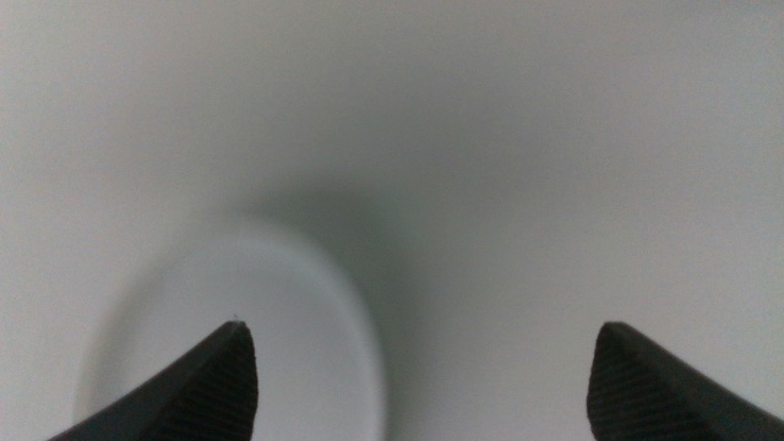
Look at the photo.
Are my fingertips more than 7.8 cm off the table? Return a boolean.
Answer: true
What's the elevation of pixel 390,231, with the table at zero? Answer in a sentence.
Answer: Relative to the table, the height of pixel 390,231 is 0.0 cm.
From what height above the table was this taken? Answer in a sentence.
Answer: The camera is 26.9 cm above the table.
